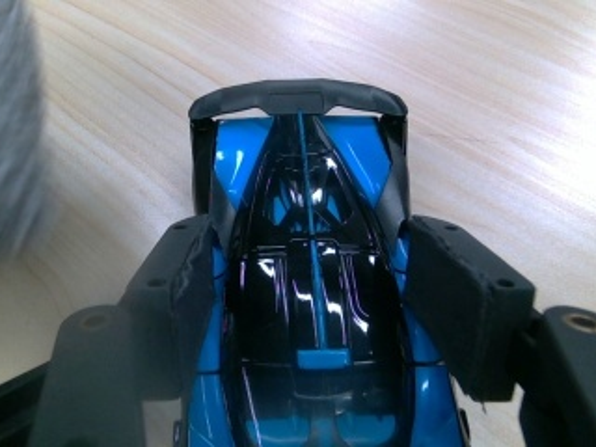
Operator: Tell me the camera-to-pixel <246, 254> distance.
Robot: 8.6cm
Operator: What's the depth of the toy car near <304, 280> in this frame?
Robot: 8.3cm
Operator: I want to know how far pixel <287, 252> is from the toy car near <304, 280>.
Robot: 0.7cm
